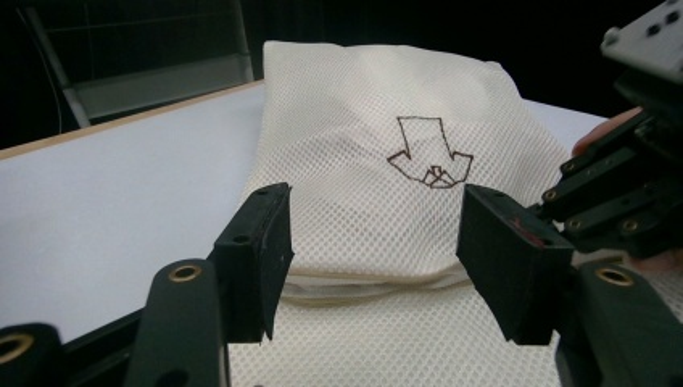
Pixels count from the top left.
Depth-wise, which is further back, the spot at [258, 100] or the bag at [363, 105]? The spot at [258, 100], by depth.
Can you see whether the spot at [115, 195] or the spot at [82, 255] is farther from the camera? Probably the spot at [115, 195].
Is the spot at [197, 60] less than 300 cm away from where the picture was taken? yes
What distance is there between the spot at [197, 60] and the bag at [363, 105]? About 155.4 cm apart.
